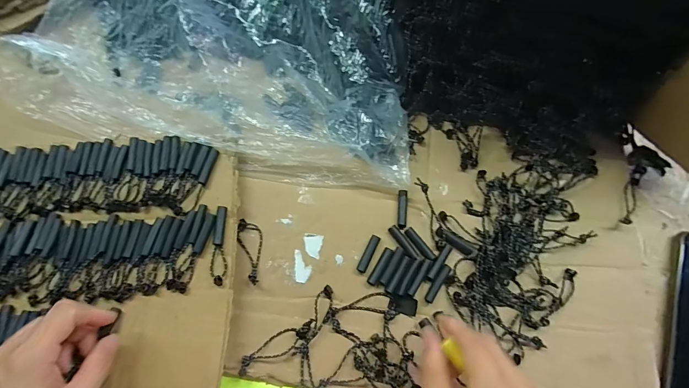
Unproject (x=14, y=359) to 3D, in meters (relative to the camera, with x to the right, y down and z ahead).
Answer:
(-0.205, 0.103, 0.221)

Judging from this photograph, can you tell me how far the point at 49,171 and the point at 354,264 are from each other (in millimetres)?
321

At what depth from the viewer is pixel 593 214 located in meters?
0.356

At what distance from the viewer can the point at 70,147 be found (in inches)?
14.70

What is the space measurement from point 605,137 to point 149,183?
0.477 meters

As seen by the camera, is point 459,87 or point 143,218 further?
point 459,87

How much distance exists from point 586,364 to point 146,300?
0.391 metres

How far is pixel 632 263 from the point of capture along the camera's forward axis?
0.346 meters

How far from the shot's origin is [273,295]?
0.333m

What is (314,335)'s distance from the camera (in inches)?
12.42

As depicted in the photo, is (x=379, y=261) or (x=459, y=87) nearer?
(x=379, y=261)

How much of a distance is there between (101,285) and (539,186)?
430mm

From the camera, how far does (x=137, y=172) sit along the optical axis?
0.355 m

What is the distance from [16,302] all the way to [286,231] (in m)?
0.248

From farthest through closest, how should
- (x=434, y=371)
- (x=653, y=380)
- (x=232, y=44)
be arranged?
1. (x=232, y=44)
2. (x=653, y=380)
3. (x=434, y=371)

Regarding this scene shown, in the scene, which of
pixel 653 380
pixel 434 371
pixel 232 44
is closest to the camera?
pixel 434 371

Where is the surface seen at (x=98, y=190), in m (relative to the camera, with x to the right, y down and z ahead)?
(-0.243, -0.003, 0.354)

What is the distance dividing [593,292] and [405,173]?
0.681ft

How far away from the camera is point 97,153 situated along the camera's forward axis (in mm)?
366

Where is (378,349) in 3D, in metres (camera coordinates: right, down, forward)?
(0.030, 0.136, 0.311)

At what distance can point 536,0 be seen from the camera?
33.8 centimetres

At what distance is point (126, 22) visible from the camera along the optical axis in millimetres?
412
